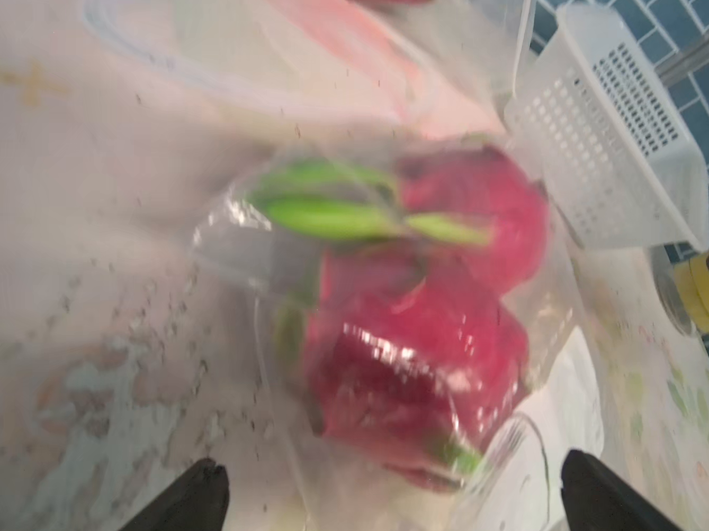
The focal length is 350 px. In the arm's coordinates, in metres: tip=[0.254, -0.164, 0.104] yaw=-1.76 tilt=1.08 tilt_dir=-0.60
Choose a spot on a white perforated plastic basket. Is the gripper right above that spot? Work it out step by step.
White perforated plastic basket: pixel (590, 108)
Where the gripper would land: (271, 458)
Gap right in the image ≈ 0.235 m
Gap up in the image ≈ 0.278 m
Image right, in the arm's axes = (cos(yaw), sin(yaw)) = (cos(-1.76), sin(-1.76)) = (-0.188, -0.982)
Image up, in the arm's axes = (-sin(yaw), cos(yaw)) = (0.982, -0.188)
Move = gap right · image right + gap up · image up = 0.235 · (-0.188, -0.982) + 0.278 · (0.982, -0.188) = (0.229, -0.283) m
New position = tip + move = (0.254, -0.164) + (0.229, -0.283) = (0.483, -0.447) m
Length of the move = √(0.229² + (-0.283)²) = 0.364 m
Lined up (within 0.02 m)? 0.364 ≥ 0.02, so no
